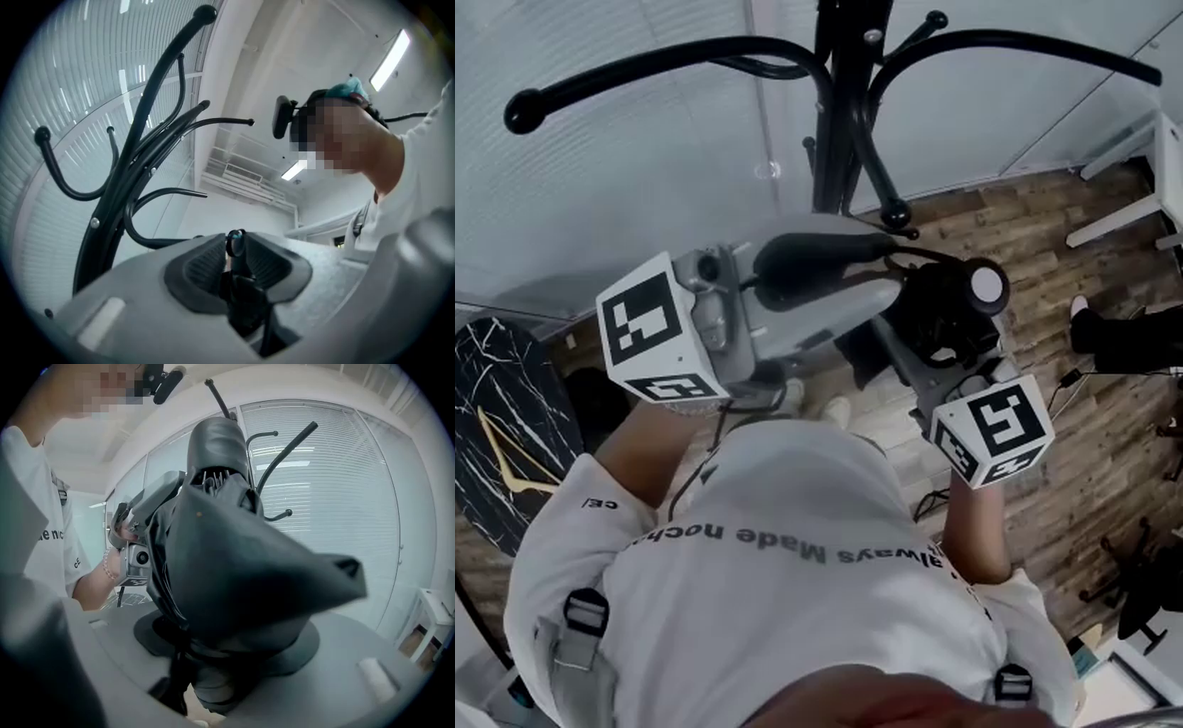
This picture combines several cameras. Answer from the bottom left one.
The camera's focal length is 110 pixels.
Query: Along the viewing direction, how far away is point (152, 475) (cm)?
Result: 109.1 cm, roughly.
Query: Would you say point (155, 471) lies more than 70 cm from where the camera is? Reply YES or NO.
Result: YES
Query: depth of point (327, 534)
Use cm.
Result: 58.0 cm from the camera.
